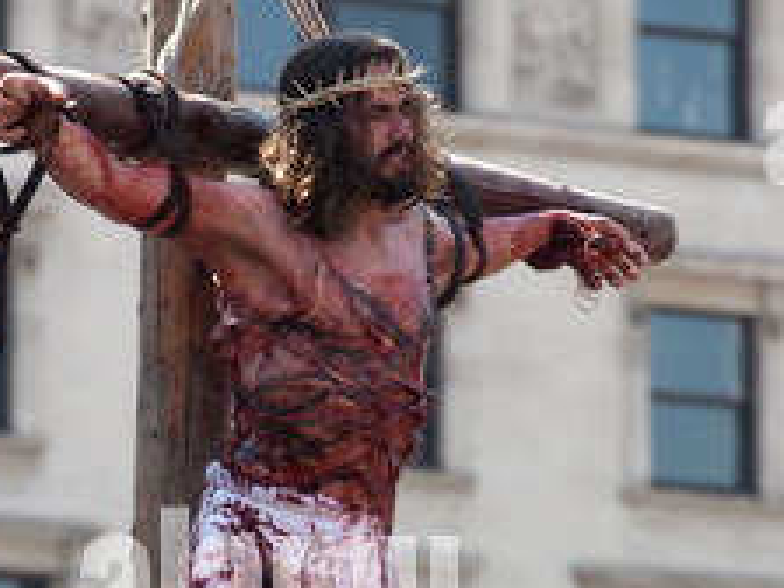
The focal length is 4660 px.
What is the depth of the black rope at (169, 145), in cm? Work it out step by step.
Opposite edges: (150, 72), (169, 237)
Actual size ~ 34.7 cm
Size in pixels = sqrt((169 - 150)**2 + (237 - 72)**2) = 166 px
Distance = focal length * actual size / size in pixels = 4660 * 34.7 / 166 = 974.1 cm
